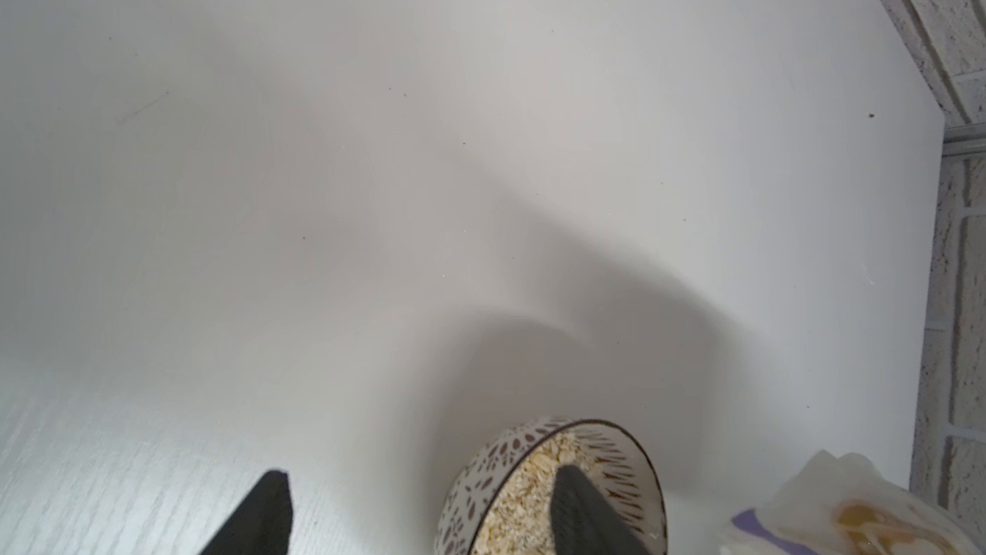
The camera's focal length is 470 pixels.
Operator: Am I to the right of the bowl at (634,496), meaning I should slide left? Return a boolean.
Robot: False
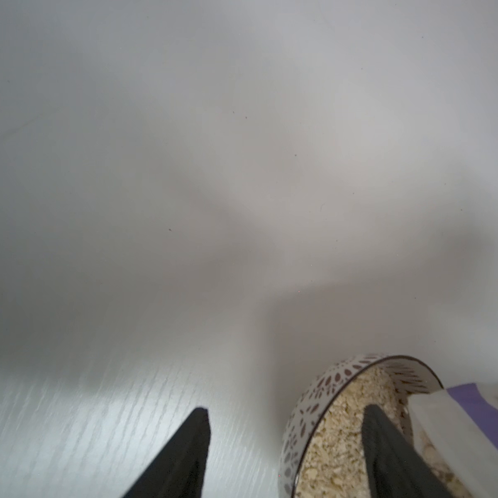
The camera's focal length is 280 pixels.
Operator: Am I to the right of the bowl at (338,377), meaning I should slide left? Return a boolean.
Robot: False
